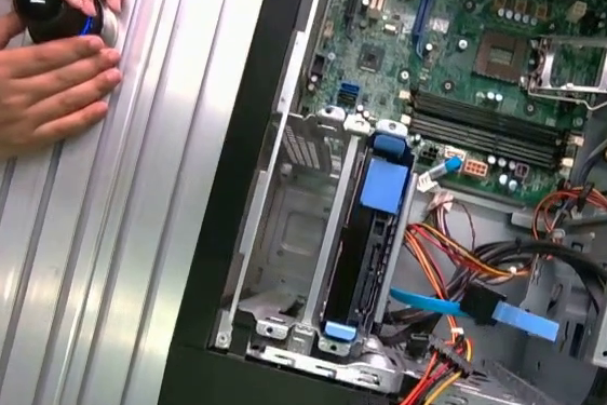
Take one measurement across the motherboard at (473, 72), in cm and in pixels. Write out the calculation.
Physical span ≈ 24.7 cm
Edges: (319, 36), (594, 102)
Apparent span = √((594 - 319)² + (102 - 36)²) = 283 px
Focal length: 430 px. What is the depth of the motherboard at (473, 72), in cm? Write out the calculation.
Depth = focal length · physical span / apparent span = 430 · 24.7 / 283 = 37.5 cm
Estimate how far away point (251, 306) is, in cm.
25.4
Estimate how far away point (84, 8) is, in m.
0.355
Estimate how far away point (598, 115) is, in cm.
38.0
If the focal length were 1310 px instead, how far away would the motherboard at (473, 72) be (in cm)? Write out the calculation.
Depth = focal length · physical span / apparent span = 1310 · 24.7 / 283 = 114.3 cm
